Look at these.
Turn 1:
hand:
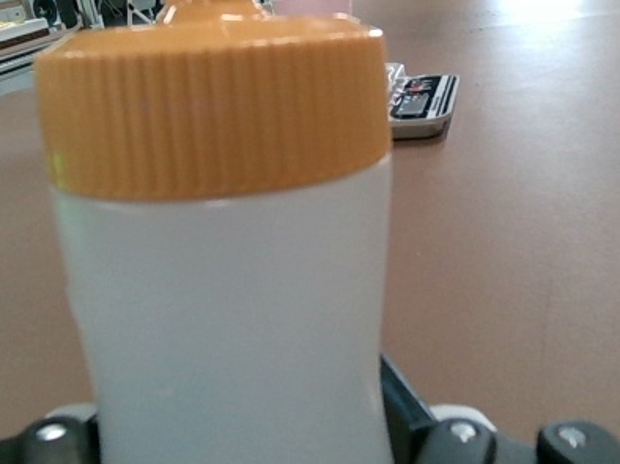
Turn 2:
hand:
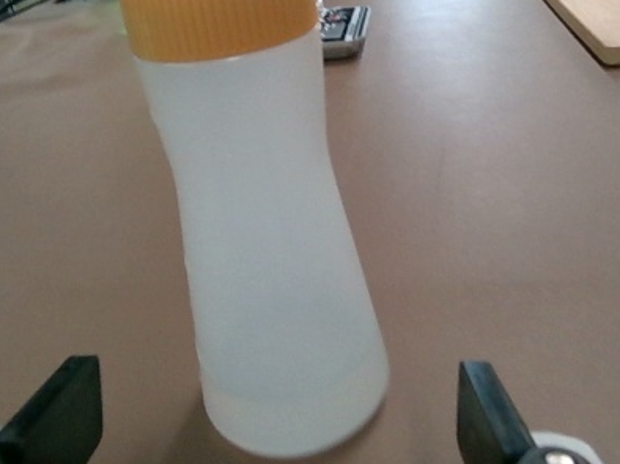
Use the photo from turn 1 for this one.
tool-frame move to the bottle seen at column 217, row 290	Left by 0.3cm, up by 5.2cm, back by 8.2cm.
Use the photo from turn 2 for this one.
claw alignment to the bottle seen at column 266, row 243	Left by 0.6cm, up by 3.1cm.
